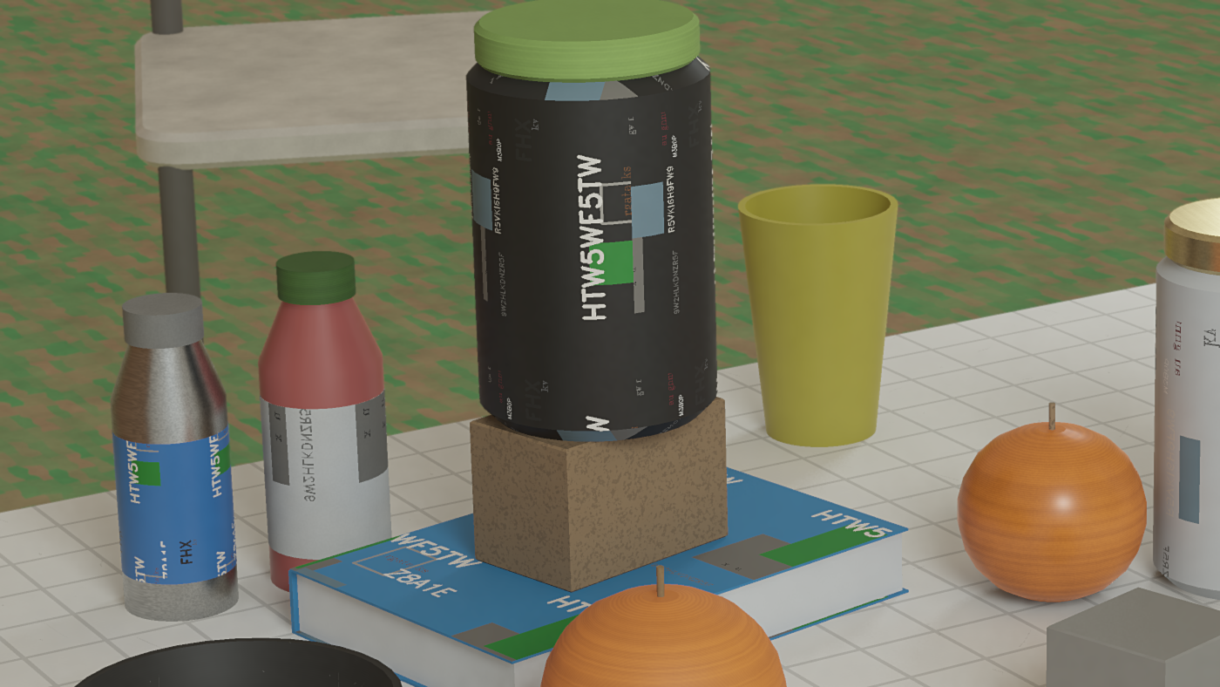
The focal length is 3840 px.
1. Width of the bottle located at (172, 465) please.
About 0.04 m.
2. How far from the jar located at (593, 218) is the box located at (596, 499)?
About 0.11 m.
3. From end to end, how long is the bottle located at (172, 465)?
About 0.12 m.
